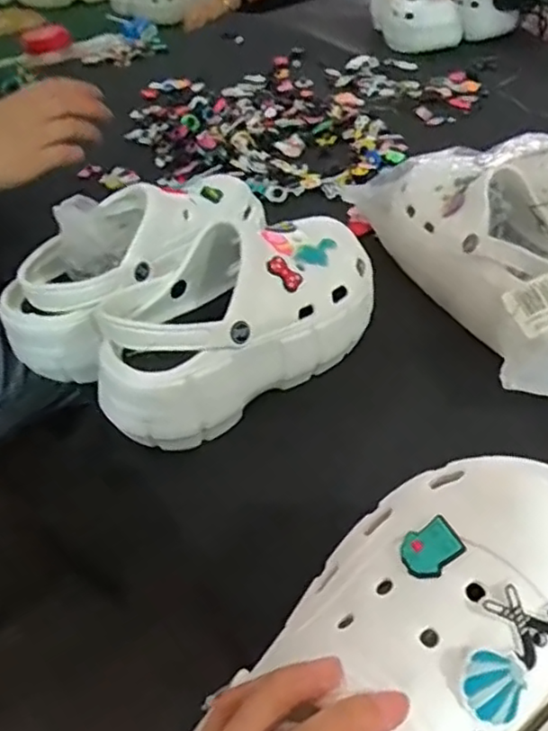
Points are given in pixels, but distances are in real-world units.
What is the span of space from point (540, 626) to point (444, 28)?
3.437ft

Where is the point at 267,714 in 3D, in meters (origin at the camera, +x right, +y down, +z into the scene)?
(-0.002, 0.121, 0.223)

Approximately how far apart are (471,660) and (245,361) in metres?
0.260

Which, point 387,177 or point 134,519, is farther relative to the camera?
point 134,519

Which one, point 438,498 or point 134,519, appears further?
point 134,519

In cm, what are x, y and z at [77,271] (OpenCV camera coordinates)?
(-15.1, -7.3, 50.2)

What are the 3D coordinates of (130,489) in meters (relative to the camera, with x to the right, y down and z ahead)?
(-0.282, 0.245, 1.279)

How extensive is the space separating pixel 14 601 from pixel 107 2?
1315 millimetres

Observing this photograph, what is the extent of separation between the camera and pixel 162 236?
506 millimetres

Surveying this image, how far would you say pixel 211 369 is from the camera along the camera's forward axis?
43.1cm

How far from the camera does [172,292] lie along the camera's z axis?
0.477 metres

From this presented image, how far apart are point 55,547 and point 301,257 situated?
100.8 centimetres

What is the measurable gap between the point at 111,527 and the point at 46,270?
0.868 meters

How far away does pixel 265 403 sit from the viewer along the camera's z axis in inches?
48.81

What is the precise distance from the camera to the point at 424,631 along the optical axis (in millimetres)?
246

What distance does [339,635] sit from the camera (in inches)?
10.23

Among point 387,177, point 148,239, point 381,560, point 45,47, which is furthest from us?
point 45,47

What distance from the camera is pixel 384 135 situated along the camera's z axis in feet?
2.619

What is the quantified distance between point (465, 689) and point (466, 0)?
43.99 inches

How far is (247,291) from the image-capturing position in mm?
440

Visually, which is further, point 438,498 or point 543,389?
point 543,389

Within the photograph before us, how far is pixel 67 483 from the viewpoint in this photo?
125.6 cm

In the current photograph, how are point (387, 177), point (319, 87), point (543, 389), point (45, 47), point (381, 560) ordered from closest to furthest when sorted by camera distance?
point (381, 560) → point (543, 389) → point (387, 177) → point (319, 87) → point (45, 47)
